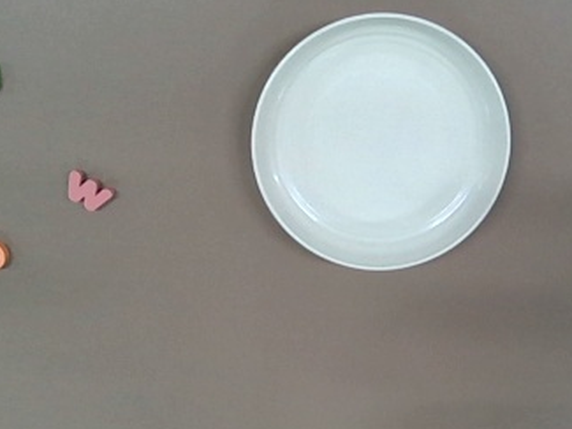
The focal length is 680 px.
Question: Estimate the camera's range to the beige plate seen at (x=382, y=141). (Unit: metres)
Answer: 0.539 m

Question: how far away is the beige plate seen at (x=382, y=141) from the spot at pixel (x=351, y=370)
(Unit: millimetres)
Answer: 208 mm

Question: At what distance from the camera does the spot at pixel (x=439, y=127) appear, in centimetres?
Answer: 53.2 cm

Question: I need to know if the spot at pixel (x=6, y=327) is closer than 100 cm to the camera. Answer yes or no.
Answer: Yes

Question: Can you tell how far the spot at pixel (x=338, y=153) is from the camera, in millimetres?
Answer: 544 mm

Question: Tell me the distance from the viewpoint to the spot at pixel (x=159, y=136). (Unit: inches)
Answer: 21.9 in

